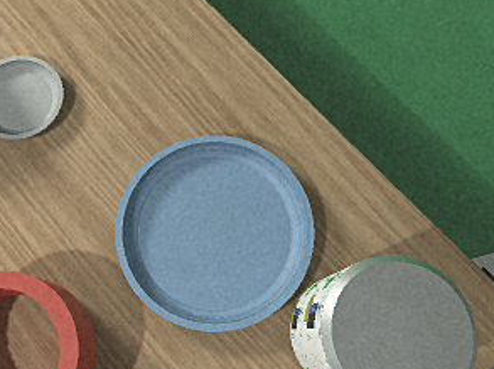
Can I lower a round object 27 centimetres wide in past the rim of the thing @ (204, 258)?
no

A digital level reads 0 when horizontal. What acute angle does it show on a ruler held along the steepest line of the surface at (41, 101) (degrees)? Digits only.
0

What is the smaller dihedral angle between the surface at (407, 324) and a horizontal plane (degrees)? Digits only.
0

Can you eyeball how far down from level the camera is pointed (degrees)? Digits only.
74

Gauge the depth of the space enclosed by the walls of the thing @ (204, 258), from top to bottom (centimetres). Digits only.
1

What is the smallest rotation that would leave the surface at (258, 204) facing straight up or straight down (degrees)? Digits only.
0

